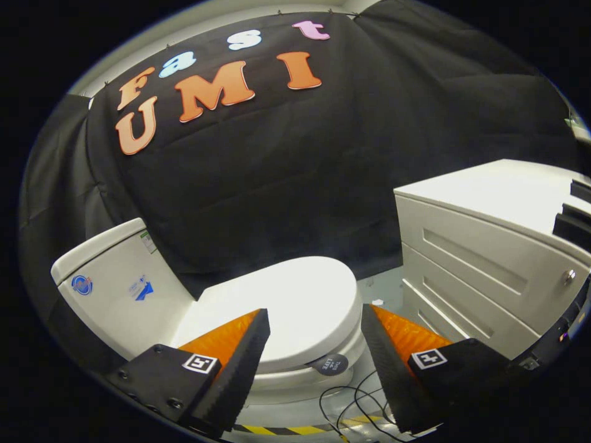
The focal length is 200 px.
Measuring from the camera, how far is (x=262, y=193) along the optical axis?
95.5 cm

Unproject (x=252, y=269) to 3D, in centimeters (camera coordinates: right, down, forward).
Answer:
(-24.1, 30.0, 108.2)

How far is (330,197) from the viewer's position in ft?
3.231

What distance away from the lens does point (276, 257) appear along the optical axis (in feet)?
3.492

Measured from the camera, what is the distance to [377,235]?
1057 mm

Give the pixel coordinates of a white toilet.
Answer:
(290, 303)

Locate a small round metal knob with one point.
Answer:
(568, 276)

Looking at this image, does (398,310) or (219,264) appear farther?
(219,264)

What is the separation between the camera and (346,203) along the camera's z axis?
999mm

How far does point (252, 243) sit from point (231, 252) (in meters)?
0.135

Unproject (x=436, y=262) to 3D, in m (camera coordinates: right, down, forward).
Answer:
(0.268, 0.088, 0.319)

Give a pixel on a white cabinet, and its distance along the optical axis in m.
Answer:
[471,272], 0.215 m

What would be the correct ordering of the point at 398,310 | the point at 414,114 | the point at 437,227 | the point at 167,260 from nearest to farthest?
the point at 437,227 → the point at 398,310 → the point at 414,114 → the point at 167,260

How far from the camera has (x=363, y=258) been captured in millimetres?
1095

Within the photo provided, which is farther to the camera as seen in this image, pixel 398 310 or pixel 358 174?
pixel 358 174

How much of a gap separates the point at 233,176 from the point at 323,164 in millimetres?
427

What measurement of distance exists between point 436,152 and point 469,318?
102.6cm

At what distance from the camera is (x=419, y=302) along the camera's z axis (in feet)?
1.361

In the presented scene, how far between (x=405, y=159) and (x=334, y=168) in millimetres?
396

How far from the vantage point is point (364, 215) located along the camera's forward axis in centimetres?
102.3
